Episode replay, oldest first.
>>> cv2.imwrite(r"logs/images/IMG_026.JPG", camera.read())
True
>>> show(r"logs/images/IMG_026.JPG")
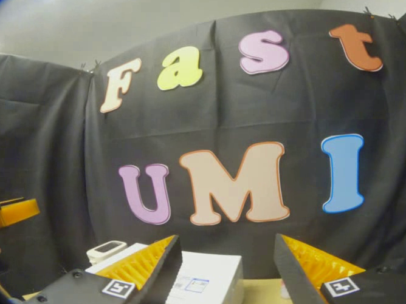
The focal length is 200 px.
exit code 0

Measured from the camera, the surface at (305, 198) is 55.8 cm away.
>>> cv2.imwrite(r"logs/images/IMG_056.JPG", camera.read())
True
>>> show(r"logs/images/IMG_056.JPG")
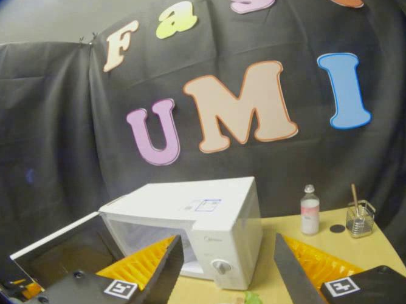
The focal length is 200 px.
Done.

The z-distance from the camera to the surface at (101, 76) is 92.8 cm.
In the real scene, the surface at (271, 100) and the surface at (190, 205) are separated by 44.8 cm, point to point.
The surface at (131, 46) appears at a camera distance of 80.5 cm.
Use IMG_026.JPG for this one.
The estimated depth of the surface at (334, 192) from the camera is 52.3 cm.
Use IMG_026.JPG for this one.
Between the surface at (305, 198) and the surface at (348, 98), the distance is 42.2 cm.
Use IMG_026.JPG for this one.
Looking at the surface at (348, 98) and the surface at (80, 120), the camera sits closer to the surface at (348, 98).
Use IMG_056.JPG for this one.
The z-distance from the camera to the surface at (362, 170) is 51.4 cm.
